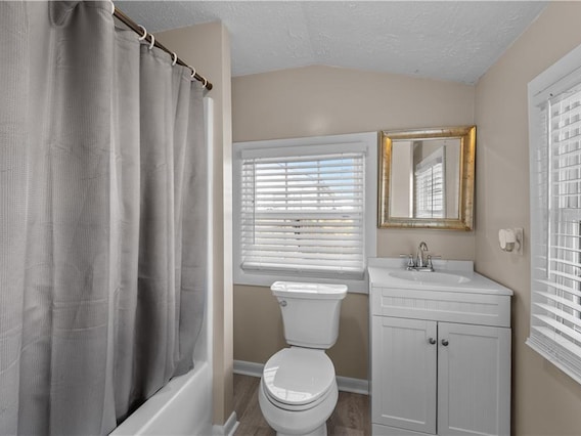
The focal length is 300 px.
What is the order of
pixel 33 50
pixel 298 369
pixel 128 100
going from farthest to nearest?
1. pixel 298 369
2. pixel 128 100
3. pixel 33 50

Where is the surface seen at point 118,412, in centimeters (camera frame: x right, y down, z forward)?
(-68, 77, 116)

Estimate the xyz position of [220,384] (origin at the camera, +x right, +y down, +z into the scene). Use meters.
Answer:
(-0.42, 0.98, 1.75)

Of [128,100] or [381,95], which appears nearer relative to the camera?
[128,100]

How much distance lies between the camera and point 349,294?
2.31 m

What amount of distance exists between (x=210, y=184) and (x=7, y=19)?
3.63 ft

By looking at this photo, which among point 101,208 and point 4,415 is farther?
point 101,208

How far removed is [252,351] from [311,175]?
5.03ft

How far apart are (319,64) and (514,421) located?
255cm

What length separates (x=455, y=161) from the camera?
2159 mm

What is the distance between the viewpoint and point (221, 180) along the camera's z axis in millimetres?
1781

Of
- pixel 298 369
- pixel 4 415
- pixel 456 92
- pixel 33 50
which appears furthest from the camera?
pixel 456 92

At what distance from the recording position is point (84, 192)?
946 mm

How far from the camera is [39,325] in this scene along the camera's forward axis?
0.89 metres

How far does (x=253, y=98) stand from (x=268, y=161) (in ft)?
1.80

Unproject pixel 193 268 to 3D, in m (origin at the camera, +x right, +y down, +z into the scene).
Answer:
(-0.51, 0.27, 1.56)

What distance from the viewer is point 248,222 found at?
2.50 metres

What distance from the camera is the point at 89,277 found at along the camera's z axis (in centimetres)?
94

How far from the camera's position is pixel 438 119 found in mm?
2183

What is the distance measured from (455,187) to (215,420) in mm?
2158

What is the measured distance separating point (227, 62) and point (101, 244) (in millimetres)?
1372

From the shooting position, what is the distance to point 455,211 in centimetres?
215

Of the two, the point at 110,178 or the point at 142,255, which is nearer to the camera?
the point at 110,178
